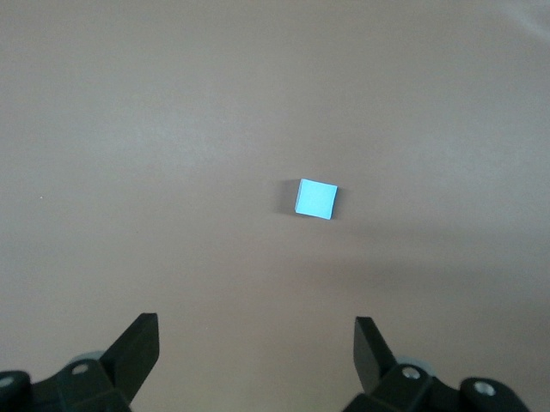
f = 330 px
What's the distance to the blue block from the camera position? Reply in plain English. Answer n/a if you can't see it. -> About 0.577 m from the camera.
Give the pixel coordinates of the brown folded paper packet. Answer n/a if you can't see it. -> n/a
